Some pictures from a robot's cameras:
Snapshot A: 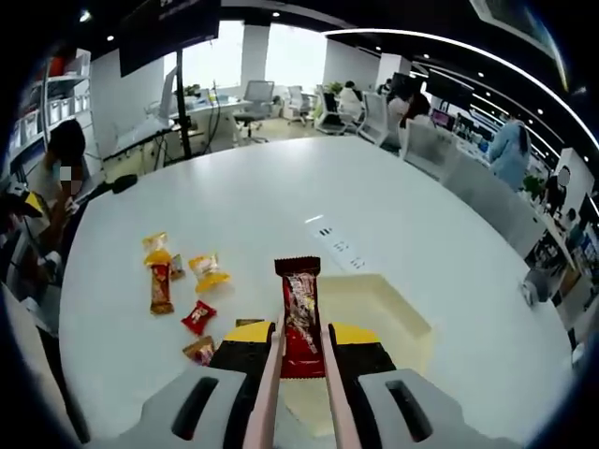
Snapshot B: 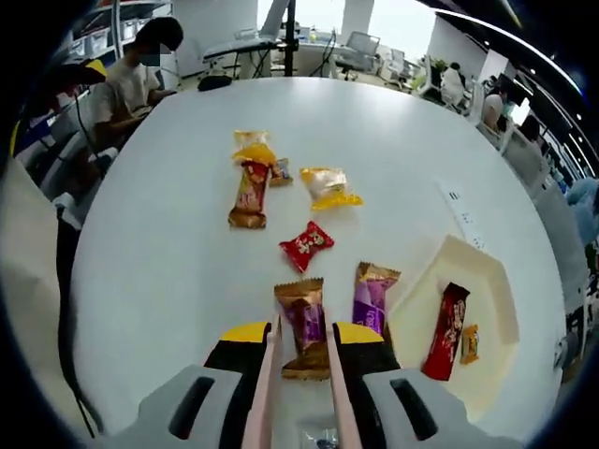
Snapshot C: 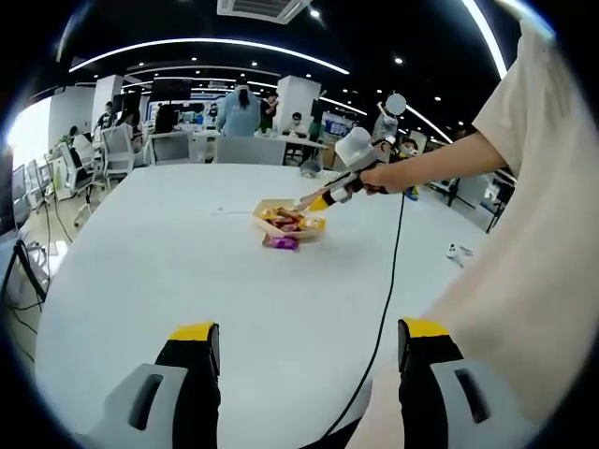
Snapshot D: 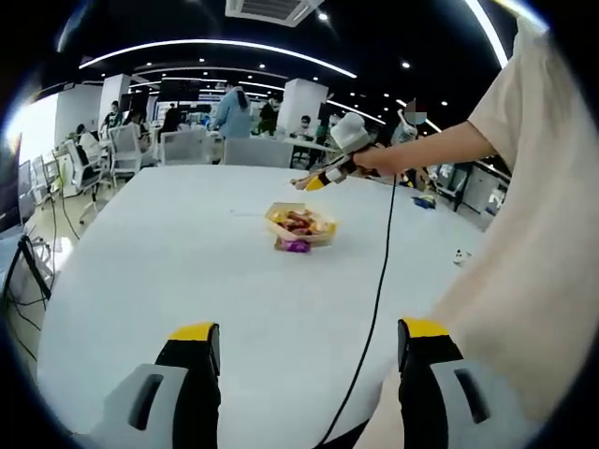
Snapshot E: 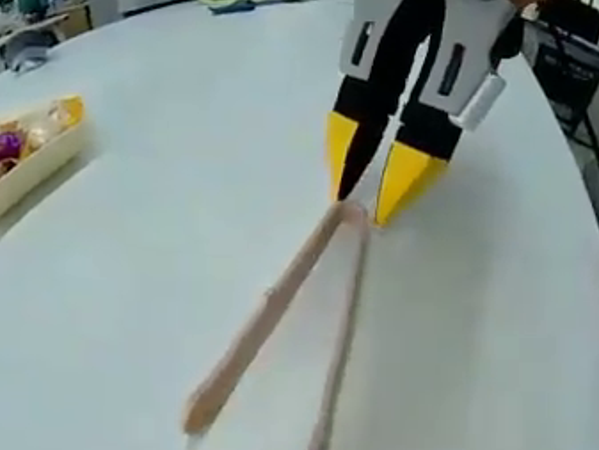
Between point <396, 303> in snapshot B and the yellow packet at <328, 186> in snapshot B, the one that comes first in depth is point <396, 303> in snapshot B.
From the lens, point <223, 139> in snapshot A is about 215.5 cm away.
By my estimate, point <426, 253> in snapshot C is 59.4 cm from the camera.
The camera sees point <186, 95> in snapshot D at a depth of 185.0 cm.
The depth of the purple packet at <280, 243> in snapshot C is 45.8 cm.
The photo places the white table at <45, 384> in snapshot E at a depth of 12.6 cm.
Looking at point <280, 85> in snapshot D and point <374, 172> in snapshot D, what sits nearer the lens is point <374, 172> in snapshot D.
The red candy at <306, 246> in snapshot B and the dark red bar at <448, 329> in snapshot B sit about 15.6 cm from each other.
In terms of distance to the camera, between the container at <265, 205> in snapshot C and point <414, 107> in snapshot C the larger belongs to point <414, 107> in snapshot C.
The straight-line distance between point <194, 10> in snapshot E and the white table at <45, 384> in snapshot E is 111.4 cm.
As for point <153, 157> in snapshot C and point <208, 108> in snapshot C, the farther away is point <208, 108> in snapshot C.
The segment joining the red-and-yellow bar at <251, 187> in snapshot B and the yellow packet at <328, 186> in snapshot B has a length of 7.8 cm.
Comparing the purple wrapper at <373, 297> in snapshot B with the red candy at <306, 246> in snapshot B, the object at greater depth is the red candy.
